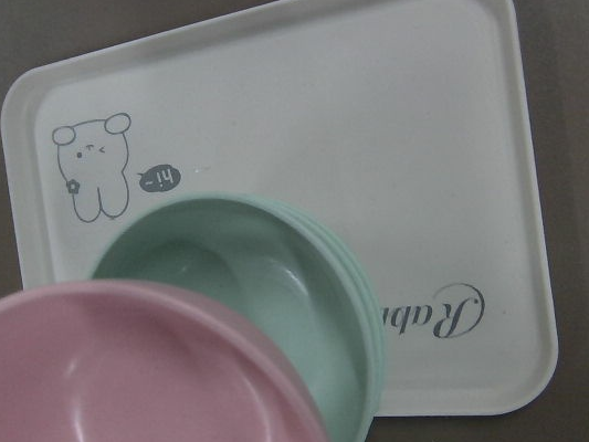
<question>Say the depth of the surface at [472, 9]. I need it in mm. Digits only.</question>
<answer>250</answer>
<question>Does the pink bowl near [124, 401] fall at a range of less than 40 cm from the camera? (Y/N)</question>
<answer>Y</answer>
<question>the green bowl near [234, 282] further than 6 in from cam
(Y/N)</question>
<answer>Y</answer>
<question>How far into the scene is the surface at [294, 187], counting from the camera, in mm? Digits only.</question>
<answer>282</answer>
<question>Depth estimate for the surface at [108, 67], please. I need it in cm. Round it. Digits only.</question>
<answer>31</answer>
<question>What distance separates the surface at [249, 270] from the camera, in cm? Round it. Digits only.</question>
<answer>27</answer>
